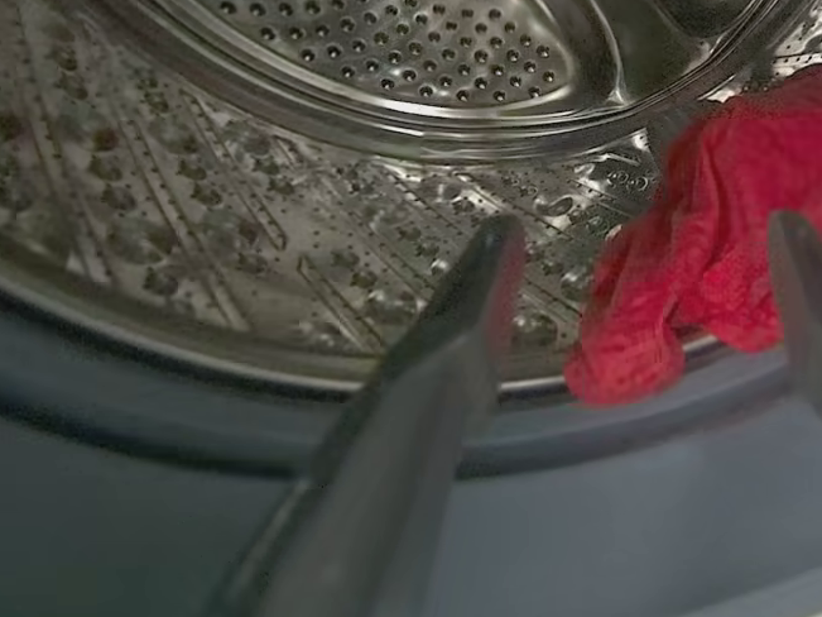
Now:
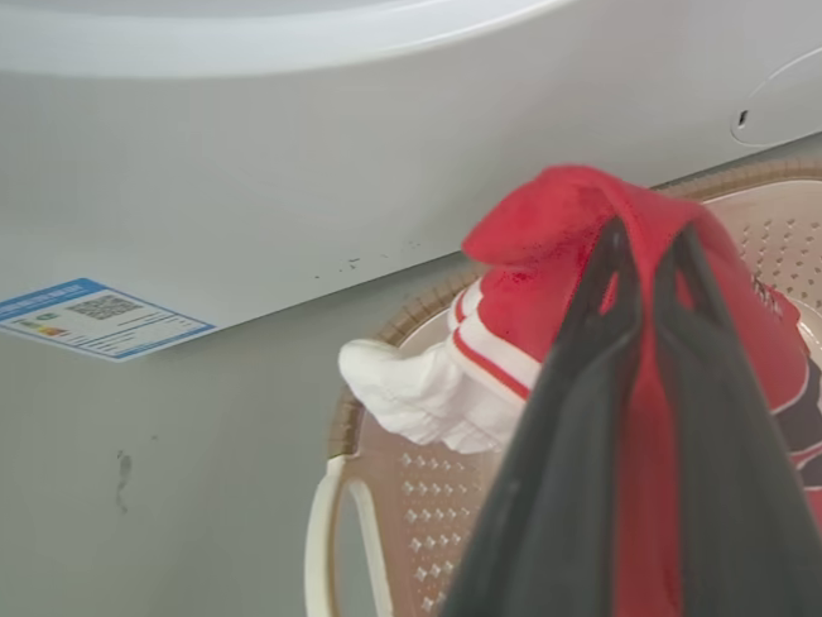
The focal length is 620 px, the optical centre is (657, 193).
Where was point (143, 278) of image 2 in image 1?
out of view
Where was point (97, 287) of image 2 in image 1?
out of view
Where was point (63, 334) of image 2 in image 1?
out of view
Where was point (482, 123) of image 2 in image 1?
out of view
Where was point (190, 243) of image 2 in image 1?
out of view
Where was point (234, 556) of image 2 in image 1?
out of view
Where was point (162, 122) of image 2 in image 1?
out of view
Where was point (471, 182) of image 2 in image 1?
out of view
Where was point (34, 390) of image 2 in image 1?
out of view
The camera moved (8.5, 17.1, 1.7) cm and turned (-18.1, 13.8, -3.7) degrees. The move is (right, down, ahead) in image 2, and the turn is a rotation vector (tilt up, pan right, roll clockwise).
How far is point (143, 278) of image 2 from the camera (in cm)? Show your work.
Match in image 1: out of view, so can't triangulate
Estimated depth ≈ 32.9 cm
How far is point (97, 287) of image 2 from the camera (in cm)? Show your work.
Match in image 1: out of view, so can't triangulate
Estimated depth ≈ 32.1 cm
